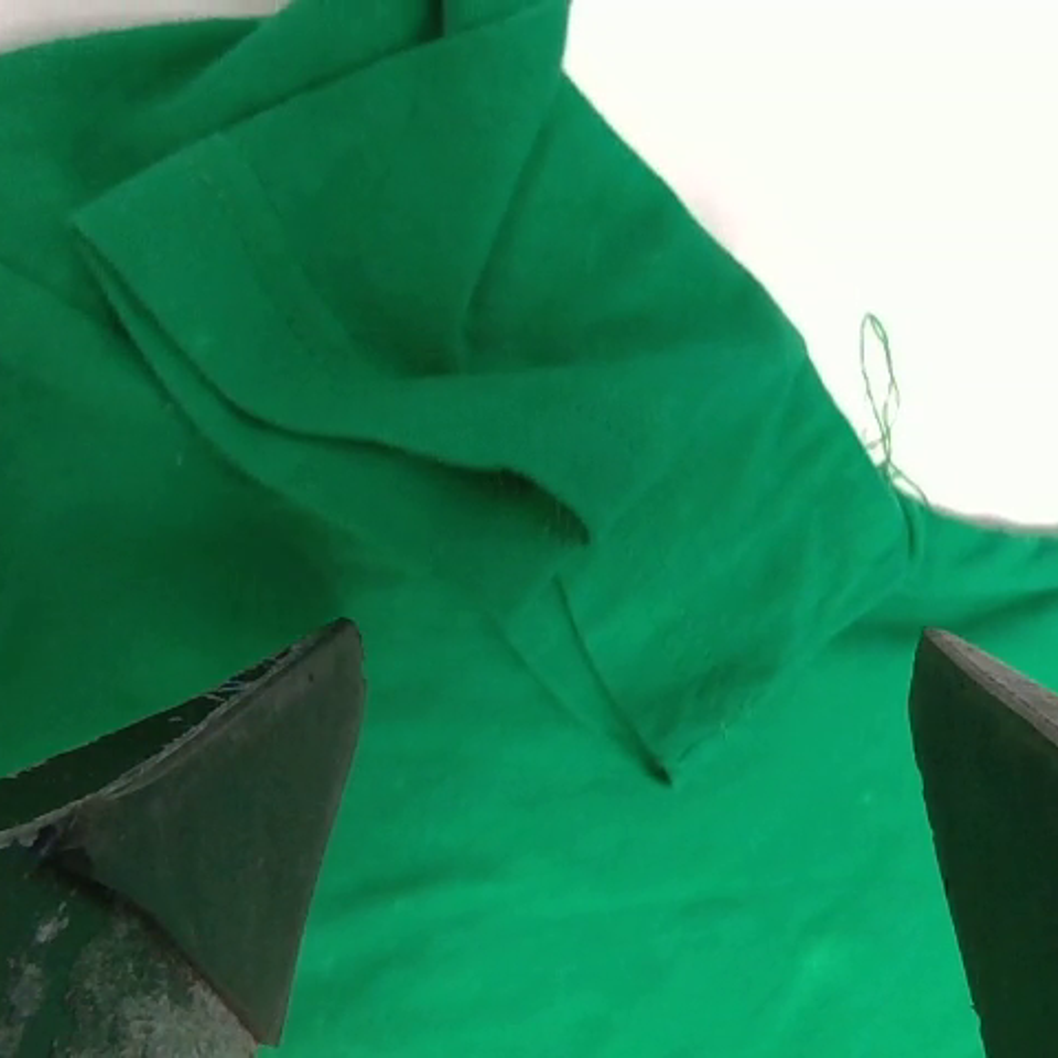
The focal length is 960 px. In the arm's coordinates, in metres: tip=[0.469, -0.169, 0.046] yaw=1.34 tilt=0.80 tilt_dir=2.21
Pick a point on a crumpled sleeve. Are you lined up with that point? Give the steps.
Crumpled sleeve: at (441, 375)
Where the gripper would land, going straight down: (542, 591)
Offset right in the picture: about -0.018 m
Offset up in the picture: about 0.040 m
Picture right, in the arm's axes = (cos(yaw), sin(yaw)) = (cos(1.34), sin(1.34)) = (0.229, 0.973)
Picture up, in the arm's axes = (-sin(yaw), cos(yaw)) = (-0.973, 0.229)
Move = offset right * picture right + offset up * picture up = -0.018 * (0.229, 0.973) + 0.040 * (-0.973, 0.229) = (-0.043, -0.008) m
Target = tip + move = (0.469, -0.169) + (-0.043, -0.008) = (0.426, -0.177) m
Length of the move = sqrt((-0.043)^2 + (-0.008)^2) = 0.044 m
Lined up (within 0.02 m)? 0.044 >= 0.02, so no
